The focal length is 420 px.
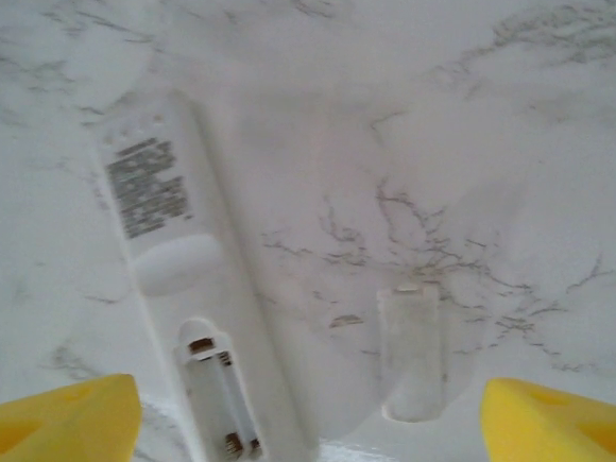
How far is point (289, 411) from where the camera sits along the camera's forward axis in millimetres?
188

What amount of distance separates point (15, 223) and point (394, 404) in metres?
0.206

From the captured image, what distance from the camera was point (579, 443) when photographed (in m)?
0.062

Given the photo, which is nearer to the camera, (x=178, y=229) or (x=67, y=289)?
(x=178, y=229)

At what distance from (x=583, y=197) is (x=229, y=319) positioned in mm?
153

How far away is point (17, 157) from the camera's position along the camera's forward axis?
21.1 centimetres

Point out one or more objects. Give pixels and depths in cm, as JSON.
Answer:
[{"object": "translucent cover", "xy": [409, 349], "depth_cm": 17.1}]

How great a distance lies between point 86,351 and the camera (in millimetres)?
208

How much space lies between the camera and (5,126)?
21.2 cm

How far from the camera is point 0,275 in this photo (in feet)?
0.704

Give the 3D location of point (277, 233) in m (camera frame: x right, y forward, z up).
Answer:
(-0.014, 0.190, -0.001)

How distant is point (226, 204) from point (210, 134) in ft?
0.109

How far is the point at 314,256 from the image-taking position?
0.187 metres

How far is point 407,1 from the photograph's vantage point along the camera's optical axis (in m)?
0.178

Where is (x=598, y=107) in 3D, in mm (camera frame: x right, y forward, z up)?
(117, 167, 49)

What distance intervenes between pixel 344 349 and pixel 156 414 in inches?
3.90

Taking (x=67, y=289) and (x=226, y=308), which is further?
(x=67, y=289)
